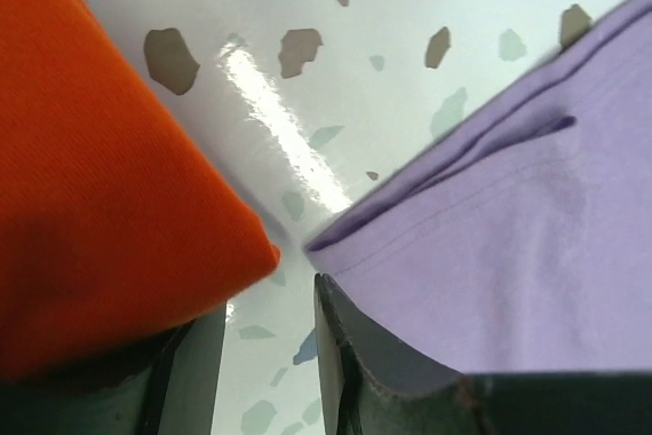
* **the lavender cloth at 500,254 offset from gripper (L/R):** 0.101 m right.
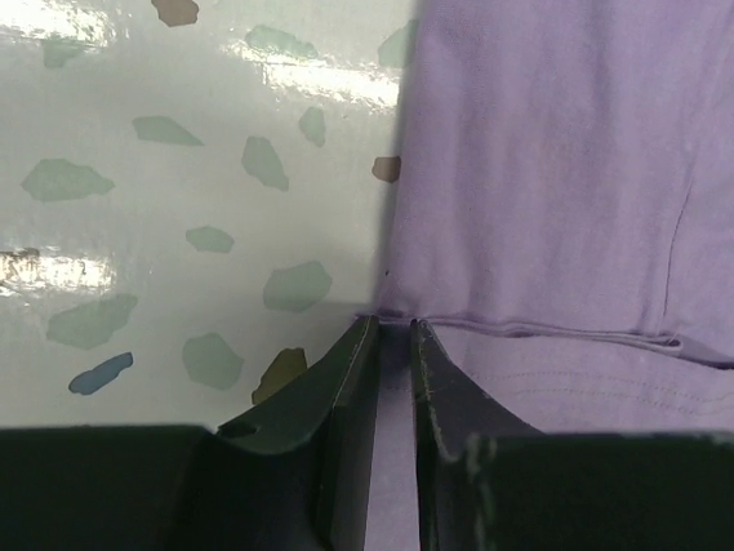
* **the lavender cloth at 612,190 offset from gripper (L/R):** 0.073 m right.
